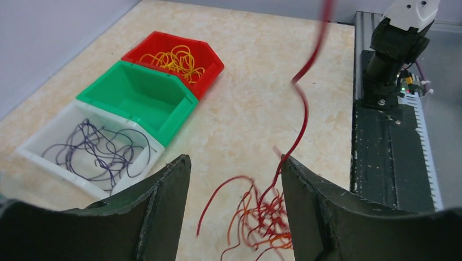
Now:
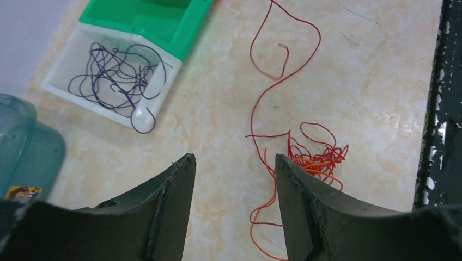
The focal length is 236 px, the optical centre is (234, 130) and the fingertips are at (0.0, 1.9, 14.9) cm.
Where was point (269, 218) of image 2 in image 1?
out of view
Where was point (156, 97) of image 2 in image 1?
[137, 176]
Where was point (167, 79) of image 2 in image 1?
[150, 161]
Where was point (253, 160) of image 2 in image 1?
[220, 243]
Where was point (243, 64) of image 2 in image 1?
[216, 157]
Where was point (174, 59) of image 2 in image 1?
[159, 145]
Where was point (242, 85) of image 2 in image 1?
[214, 175]
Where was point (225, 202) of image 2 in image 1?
out of view
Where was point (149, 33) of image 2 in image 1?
[143, 122]
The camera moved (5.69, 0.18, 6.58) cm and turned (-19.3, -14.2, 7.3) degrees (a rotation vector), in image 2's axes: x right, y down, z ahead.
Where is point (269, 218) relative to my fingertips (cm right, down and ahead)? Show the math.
Same point in image 1: out of view, so can't triangulate
Depth ~ 27.7 cm
Right of the camera = (x - centre x) * depth / focal length = (269 - 234) * 27.7 / 236 = 4.1 cm
Down from the camera = (y - centre y) * depth / focal length = (218 - 130) * 27.7 / 236 = 10.3 cm
From the fingertips = (right, down, depth) - fingertips = (4.1, 10.3, 27.7) - (0.0, 1.9, 14.9) = (4.1, 8.4, 12.8) cm
Between the fingers? no
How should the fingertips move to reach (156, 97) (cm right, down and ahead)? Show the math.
Same point in image 1: (137, 176)
Lens distortion: small
Corrected for the turn = (137, 176) rotated by (19.3, 14.2, -7.3) degrees = (203, 103)
Disparity in x = 203 - 156 = 47 px
Pixels from centre = 203 - 234 = -31 px
Depth = (focal length * move right - pixels from centre * move ahead) / disparity = (236 * 5.69 - (-31) * 6.58) / 47 = (1342.84 - (-203.98)) / 47 = 1546.82 / 47 = 32.9 cm
Right of the camera ~ -11.0 cm
Down from the camera ~ -4.6 cm
From the fingertips = (right, down, depth) - fingertips = (-11.0, -4.6, 32.9) - (0.0, 1.9, 14.9) = (-11.0, -6.5, 18.0) cm
Between the fingers? no
